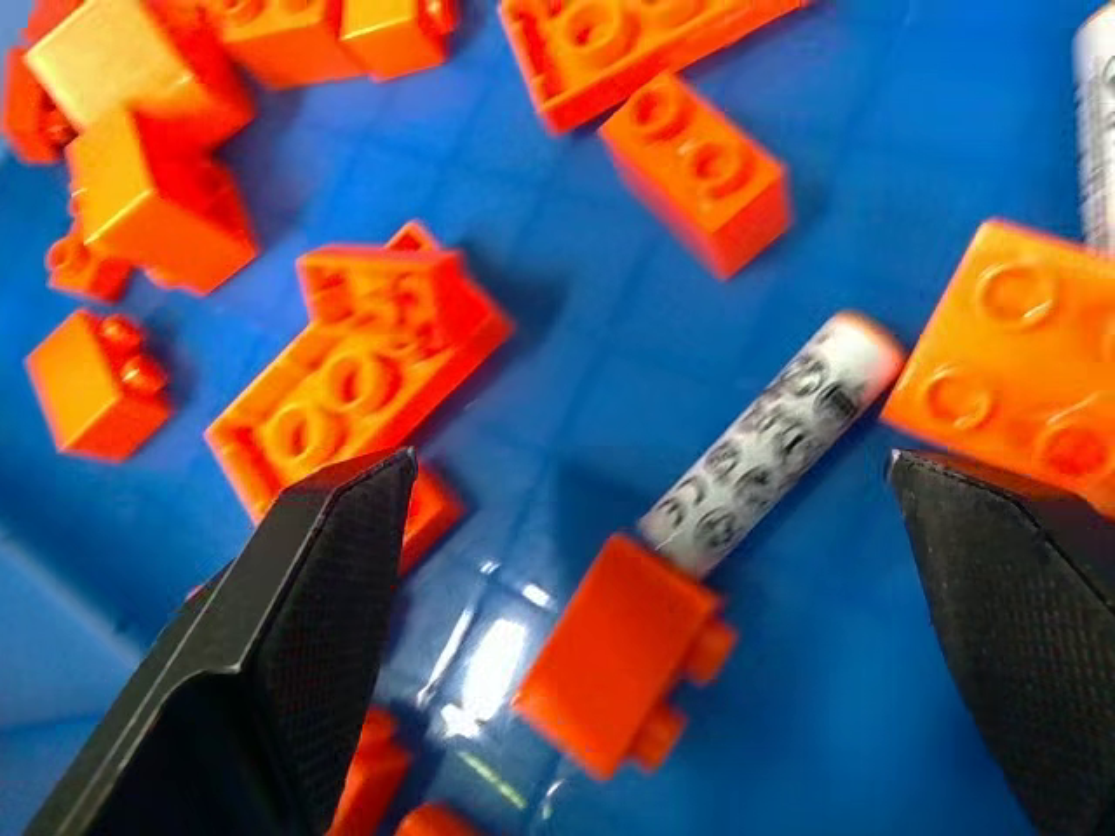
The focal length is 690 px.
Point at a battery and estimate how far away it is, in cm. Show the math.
Location: (769, 444)
Edge pixels: (667, 558), (882, 327)
Apparent span = sqrt((882 - 667)**2 + (558 - 327)**2) = 316 px
Physical span ~ 5.0 cm
Distance from the camera = focal length * physical span / apparent span = 690 * 5.0 / 316 = 10.9 cm
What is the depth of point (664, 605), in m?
0.103
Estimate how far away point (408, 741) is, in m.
0.124
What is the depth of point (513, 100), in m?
0.153
